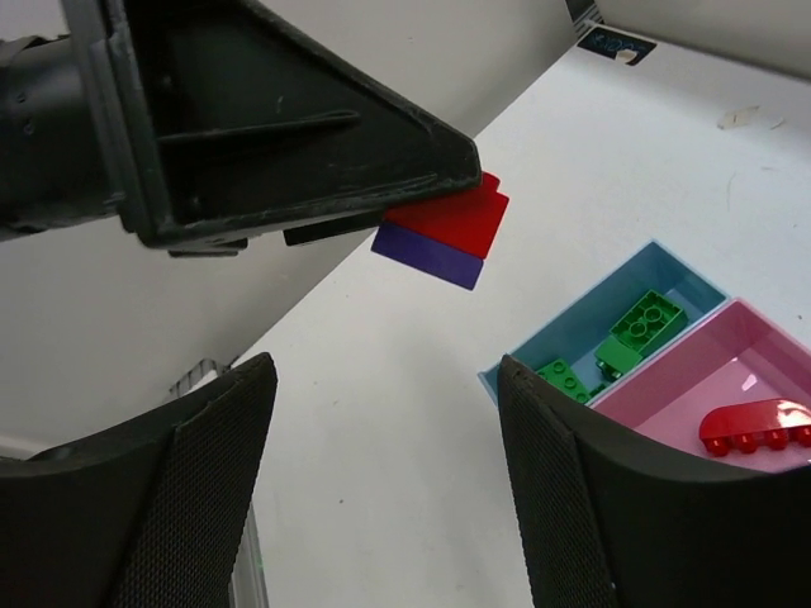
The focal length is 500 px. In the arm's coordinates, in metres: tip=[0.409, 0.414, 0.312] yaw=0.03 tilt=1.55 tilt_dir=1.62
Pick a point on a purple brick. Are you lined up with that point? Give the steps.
Purple brick: pixel (398, 243)
Spot straight below the gripper: (636, 549)
Error right in the picture ~ 0.020 m, ignoring height (the point only appears left of the landing spot because of the viewpoint)
Error up in the picture ~ 0.022 m
Picture right, in the arm's axes = (cos(yaw), sin(yaw)) = (cos(0.03), sin(0.03)) = (1.000, 0.030)
Picture up, in the arm's axes = (-sin(yaw), cos(yaw)) = (-0.030, 1.000)
Move = error right * picture right + error up * picture up = 0.020 * (1.000, 0.030) + 0.022 * (-0.030, 1.000) = (0.019, 0.023) m
Target = tip + move = (0.409, 0.414) + (0.019, 0.023) = (0.428, 0.437) m
Distance to move = sqrt(0.019**2 + 0.023**2) = 0.030 m
Lined up (within 0.02 m)? 0.030 >= 0.02, so no
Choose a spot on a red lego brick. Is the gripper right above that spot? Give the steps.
Red lego brick: pixel (463, 221)
Spot straight below the gripper: (636, 549)
Error right in the picture ~ 0.037 m, ignoring height (the point only appears left of the landing spot because of the viewpoint)
Error up in the picture ~ 0.028 m
Picture right, in the arm's axes = (cos(yaw), sin(yaw)) = (cos(0.03), sin(0.03)) = (1.000, 0.030)
Picture up, in the arm's axes = (-sin(yaw), cos(yaw)) = (-0.030, 1.000)
Move = error right * picture right + error up * picture up = 0.037 * (1.000, 0.030) + 0.028 * (-0.030, 1.000) = (0.036, 0.029) m
Target = tip + move = (0.409, 0.414) + (0.036, 0.029) = (0.445, 0.443) m
Distance to move = sqrt(0.036**2 + 0.029**2) = 0.046 m
Lined up (within 0.02 m)? 0.046 >= 0.02, so no
